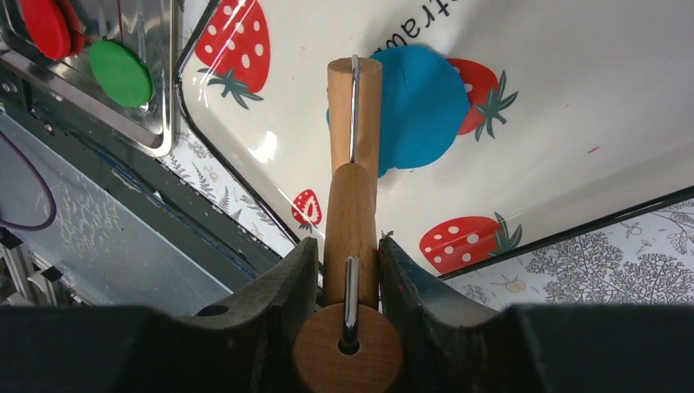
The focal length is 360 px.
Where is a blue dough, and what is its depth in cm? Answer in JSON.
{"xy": [425, 104], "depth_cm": 22.7}
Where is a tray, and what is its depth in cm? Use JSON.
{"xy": [570, 151], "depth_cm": 21.0}
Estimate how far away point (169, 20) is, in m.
0.28
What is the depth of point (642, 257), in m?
0.23
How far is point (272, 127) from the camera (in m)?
0.29
